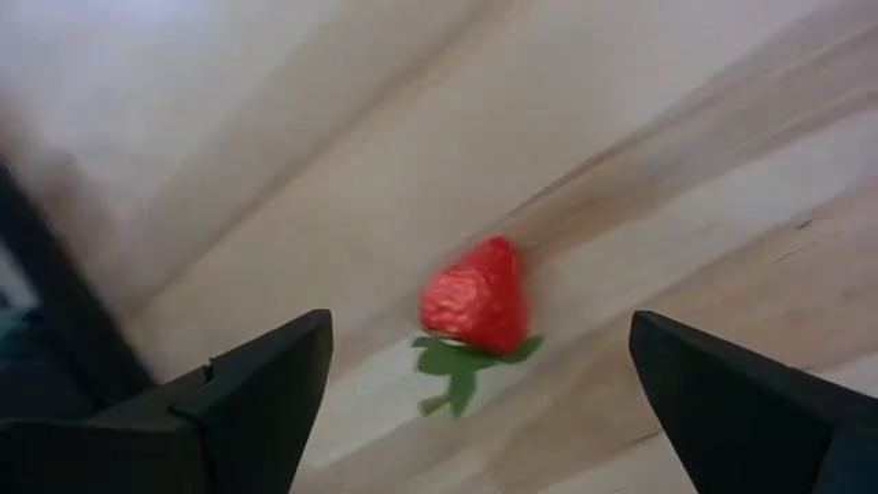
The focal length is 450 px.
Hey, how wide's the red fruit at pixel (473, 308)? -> 3.2 centimetres
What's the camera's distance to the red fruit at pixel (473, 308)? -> 12.9 centimetres
